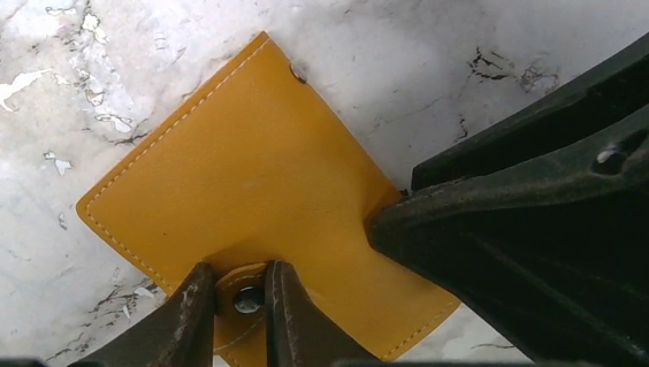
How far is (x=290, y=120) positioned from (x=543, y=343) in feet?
0.290

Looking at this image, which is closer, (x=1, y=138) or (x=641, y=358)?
(x=641, y=358)

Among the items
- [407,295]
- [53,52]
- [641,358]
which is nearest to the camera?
[641,358]

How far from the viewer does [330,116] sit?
15.3 centimetres

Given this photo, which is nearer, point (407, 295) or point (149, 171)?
point (149, 171)

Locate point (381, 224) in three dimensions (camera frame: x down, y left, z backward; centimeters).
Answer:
(1.2, -1.6, -14.4)

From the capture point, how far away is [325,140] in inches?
6.05

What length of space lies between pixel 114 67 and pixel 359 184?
8.2cm

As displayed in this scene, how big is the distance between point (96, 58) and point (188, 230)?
0.058 meters

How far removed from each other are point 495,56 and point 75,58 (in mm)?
126

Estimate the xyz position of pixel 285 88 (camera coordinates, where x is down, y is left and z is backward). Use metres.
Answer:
(-0.028, 0.012, -0.148)

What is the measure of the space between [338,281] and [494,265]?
0.057 metres

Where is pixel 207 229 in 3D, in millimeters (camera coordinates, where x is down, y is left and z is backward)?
(14, 37, -152)

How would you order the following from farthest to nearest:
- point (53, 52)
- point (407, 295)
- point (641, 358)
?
1. point (407, 295)
2. point (53, 52)
3. point (641, 358)

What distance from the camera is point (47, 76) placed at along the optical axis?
141 mm

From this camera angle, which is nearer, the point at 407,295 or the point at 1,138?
the point at 1,138

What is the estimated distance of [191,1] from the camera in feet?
0.467

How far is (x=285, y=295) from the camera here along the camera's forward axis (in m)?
0.111

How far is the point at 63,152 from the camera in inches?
5.79

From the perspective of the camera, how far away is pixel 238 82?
0.144 m

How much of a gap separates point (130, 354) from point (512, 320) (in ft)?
0.299

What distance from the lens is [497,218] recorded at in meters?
0.113

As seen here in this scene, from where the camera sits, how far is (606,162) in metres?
0.083
